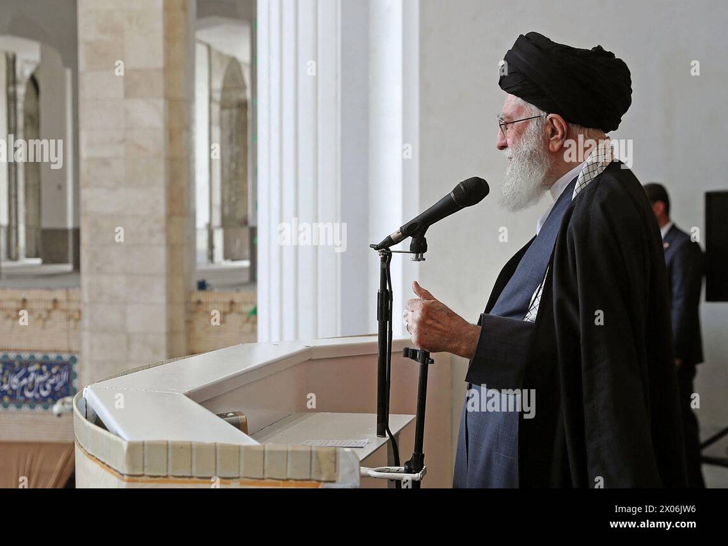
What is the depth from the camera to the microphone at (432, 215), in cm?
139.5
